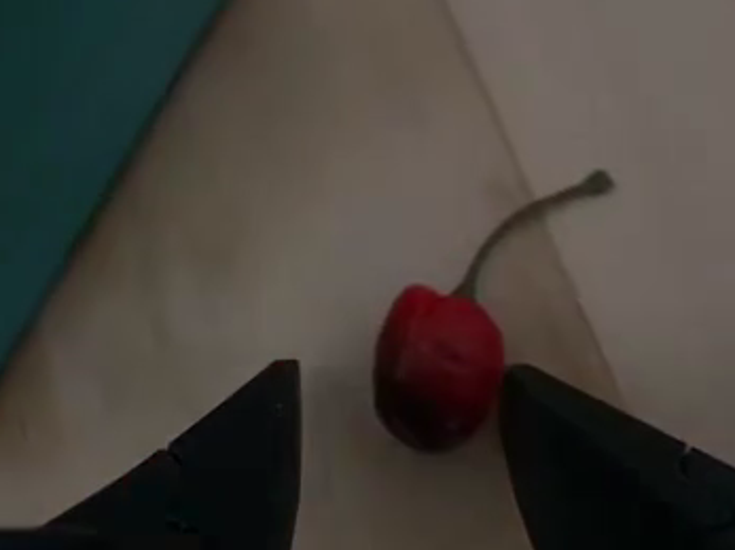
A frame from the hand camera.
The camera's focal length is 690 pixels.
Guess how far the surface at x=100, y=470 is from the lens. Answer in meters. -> ~0.117 m
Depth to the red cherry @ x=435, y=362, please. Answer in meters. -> ~0.102 m
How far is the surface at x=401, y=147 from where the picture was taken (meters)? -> ~0.121 m
